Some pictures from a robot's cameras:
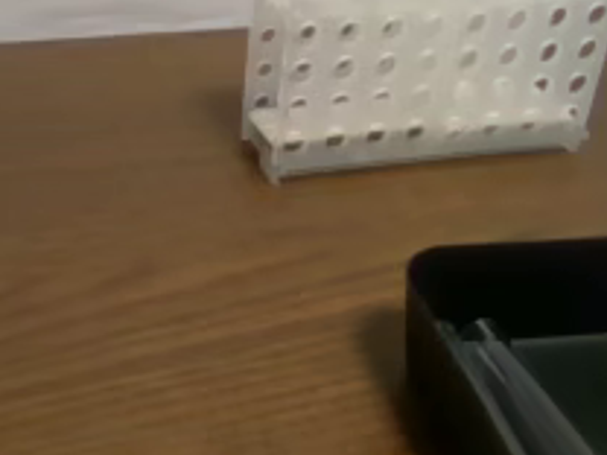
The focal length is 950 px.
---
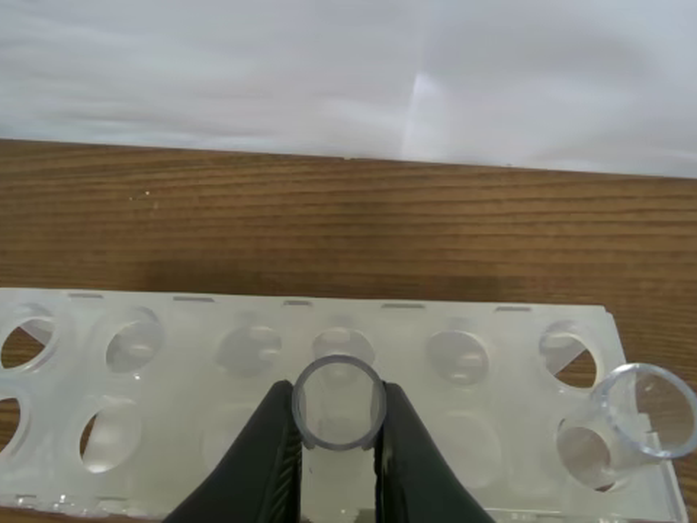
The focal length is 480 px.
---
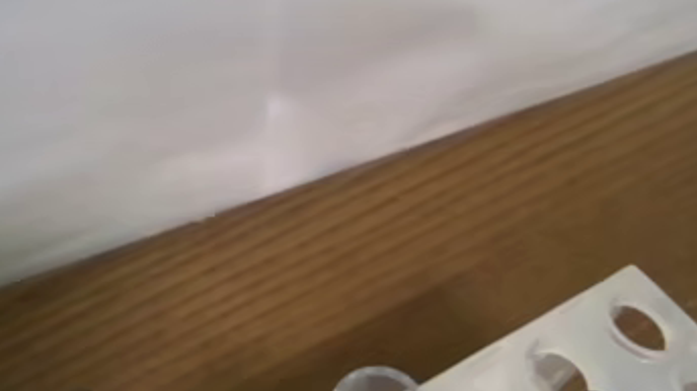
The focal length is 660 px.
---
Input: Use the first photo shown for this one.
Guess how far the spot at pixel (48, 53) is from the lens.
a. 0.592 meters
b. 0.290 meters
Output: a.
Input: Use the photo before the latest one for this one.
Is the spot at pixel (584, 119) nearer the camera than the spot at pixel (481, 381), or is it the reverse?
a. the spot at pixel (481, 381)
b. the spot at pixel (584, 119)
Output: a.
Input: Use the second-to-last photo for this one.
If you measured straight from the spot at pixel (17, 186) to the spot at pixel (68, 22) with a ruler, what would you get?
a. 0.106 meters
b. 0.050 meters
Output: a.
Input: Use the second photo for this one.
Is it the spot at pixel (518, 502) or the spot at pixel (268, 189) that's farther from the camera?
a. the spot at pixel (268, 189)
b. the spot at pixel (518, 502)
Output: a.
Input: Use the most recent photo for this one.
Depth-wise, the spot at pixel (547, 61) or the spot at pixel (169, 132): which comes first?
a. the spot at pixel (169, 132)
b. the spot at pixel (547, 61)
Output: a.
